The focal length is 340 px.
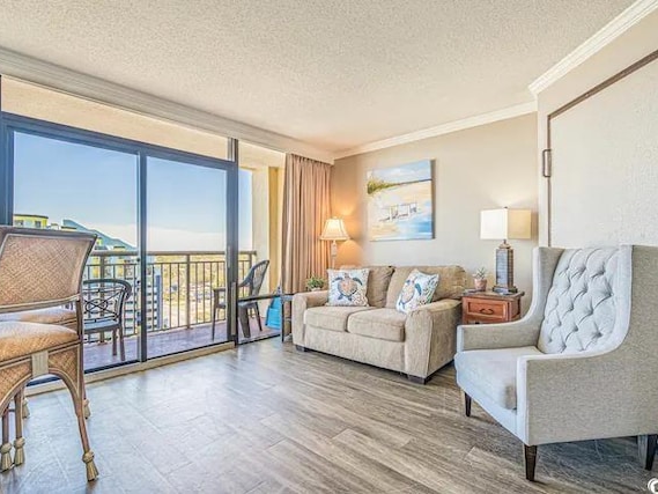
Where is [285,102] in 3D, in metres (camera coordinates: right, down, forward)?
(-0.41, -1.37, 3.24)

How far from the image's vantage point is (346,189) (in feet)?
15.6

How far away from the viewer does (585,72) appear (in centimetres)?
231

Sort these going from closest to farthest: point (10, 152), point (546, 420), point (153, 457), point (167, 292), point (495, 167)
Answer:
point (546, 420), point (153, 457), point (10, 152), point (495, 167), point (167, 292)

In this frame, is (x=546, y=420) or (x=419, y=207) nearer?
(x=546, y=420)

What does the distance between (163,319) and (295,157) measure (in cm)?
250

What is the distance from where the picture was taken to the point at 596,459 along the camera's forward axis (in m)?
1.65

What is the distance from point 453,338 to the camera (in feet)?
10.1

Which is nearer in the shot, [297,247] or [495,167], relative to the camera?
[495,167]

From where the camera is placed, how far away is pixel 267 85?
289 cm

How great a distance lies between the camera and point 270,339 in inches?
165

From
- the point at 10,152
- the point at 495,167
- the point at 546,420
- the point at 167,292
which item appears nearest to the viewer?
the point at 546,420

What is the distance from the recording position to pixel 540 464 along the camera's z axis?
1629 millimetres

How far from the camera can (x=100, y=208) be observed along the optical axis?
10.3 feet

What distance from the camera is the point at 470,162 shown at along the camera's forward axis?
3583 millimetres

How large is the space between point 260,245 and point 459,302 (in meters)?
3.24

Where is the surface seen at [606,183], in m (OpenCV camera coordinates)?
(1.82, -0.42, 2.13)

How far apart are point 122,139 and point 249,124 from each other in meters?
1.28

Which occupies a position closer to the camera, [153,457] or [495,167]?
[153,457]

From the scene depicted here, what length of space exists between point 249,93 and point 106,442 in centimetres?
275

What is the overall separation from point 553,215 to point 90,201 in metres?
3.97

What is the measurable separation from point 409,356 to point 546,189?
181 cm

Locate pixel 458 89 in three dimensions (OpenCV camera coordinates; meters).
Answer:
(1.14, -1.37, 2.90)
